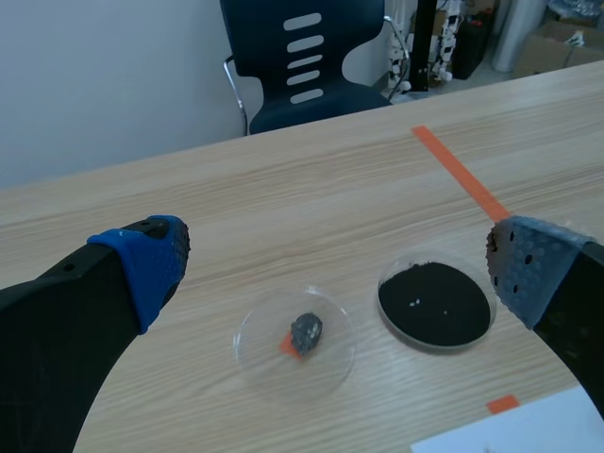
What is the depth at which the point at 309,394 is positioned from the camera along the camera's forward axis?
0.252m

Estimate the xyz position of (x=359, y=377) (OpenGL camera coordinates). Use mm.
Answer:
(37, -100, -258)

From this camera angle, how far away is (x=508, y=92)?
0.510 metres

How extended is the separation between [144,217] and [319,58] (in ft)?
2.825

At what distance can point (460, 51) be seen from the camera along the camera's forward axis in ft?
6.206

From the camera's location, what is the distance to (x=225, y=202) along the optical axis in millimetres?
400

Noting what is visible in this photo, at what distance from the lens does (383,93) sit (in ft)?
6.044

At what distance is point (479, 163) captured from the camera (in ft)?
1.345

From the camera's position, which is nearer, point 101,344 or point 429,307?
point 101,344

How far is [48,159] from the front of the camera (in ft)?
3.391

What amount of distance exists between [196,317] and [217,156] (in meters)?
0.231

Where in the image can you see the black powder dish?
(436,304)

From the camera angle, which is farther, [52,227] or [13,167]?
[13,167]

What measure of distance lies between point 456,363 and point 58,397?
25.2 centimetres

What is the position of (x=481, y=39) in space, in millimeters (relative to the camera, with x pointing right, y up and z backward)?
(896, 987, -1865)

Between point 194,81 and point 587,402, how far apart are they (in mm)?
1163

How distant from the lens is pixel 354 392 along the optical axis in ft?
0.823

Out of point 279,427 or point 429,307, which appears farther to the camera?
point 429,307
